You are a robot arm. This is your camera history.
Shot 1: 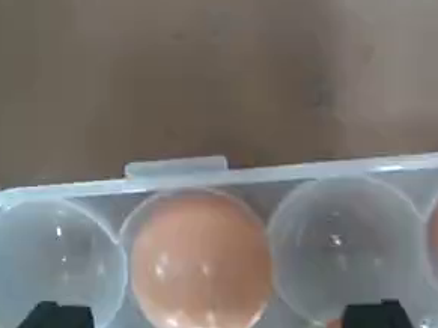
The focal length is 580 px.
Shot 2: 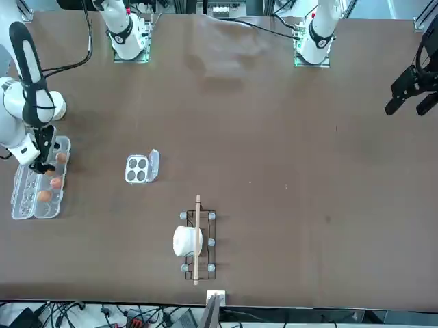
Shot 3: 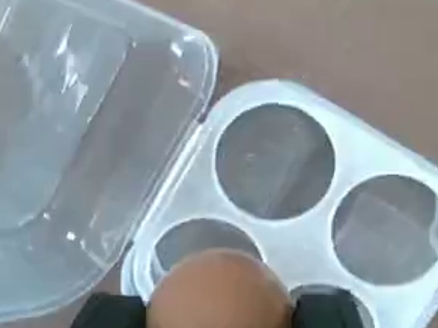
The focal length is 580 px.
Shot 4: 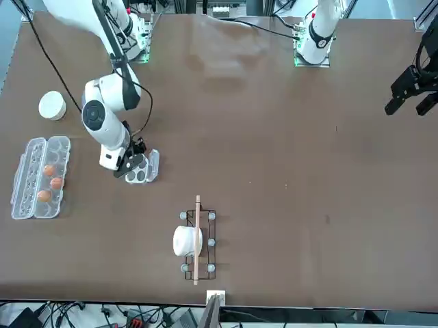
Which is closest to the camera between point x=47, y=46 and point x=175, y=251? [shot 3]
point x=47, y=46
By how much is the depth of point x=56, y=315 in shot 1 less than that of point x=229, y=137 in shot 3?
83 millimeters
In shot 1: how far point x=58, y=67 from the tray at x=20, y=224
approximately 55 millimeters
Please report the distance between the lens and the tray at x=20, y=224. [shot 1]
approximately 193 millimeters
